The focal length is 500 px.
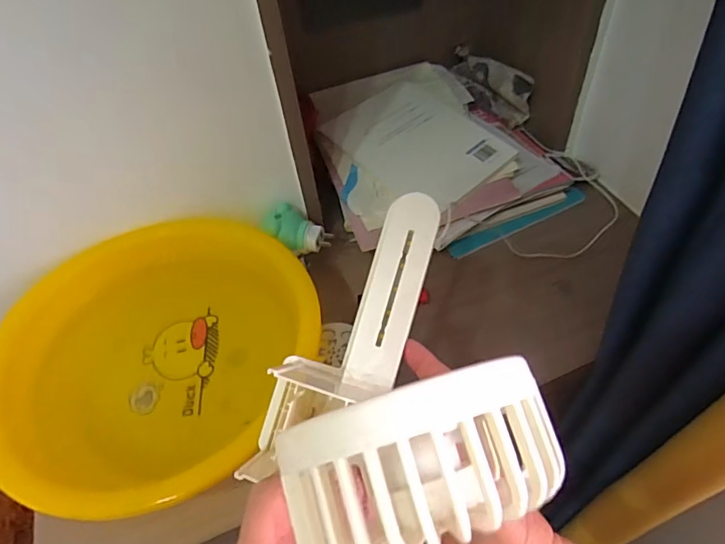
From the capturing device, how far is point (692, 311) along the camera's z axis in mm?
373

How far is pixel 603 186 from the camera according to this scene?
64.4cm

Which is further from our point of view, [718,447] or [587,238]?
[587,238]

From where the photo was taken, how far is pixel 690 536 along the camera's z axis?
2.108 ft

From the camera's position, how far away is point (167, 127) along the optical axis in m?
0.64

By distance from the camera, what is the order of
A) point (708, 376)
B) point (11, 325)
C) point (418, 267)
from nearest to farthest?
1. point (418, 267)
2. point (708, 376)
3. point (11, 325)

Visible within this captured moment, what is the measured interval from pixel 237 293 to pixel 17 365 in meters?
0.20

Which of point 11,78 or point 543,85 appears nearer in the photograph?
point 11,78

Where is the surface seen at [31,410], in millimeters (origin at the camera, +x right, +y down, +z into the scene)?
(-280, 118, 444)

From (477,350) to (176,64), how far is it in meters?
0.49

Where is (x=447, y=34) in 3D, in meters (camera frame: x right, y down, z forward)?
(0.135, -0.372, 0.772)

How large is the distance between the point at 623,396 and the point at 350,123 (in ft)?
1.55

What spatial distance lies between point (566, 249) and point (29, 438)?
1.861ft

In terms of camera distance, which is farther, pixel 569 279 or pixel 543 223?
pixel 543 223

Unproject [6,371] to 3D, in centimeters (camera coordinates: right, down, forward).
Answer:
(-30.4, 8.5, 45.1)

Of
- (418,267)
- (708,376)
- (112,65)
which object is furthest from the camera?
(112,65)

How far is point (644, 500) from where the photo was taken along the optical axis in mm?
448

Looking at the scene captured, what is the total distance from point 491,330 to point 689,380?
0.596 ft

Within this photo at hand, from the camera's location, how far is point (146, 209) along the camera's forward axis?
0.64m

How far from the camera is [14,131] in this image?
537 mm

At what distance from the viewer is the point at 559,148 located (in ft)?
2.30

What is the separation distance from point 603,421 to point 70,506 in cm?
48.9

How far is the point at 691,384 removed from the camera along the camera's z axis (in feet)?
1.32
